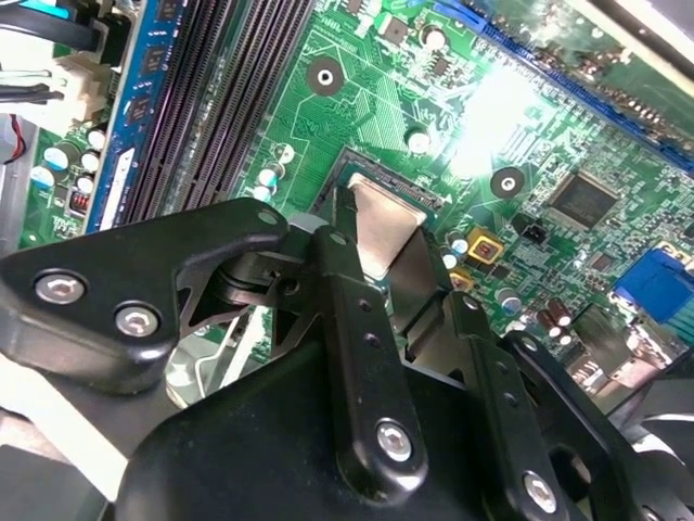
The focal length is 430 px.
Given pixel (x=396, y=228) and pixel (x=79, y=337), the farther one from the lens is pixel (x=396, y=228).
Given pixel (x=370, y=389) and pixel (x=576, y=84), the farther one from the lens is pixel (x=576, y=84).
Given pixel (x=606, y=461) and pixel (x=647, y=450), the farther one from the lens is pixel (x=647, y=450).
By my estimate, pixel (x=228, y=274) is 4.2 inches from the camera.
From pixel (x=576, y=84) to pixel (x=79, y=337) it is 5.7 inches.
Pixel (x=647, y=450) and pixel (x=228, y=274) sit about 6.1 inches from each other.
Measured point to point, pixel (x=370, y=389) and pixel (x=606, y=461) are 2.4 inches apart.
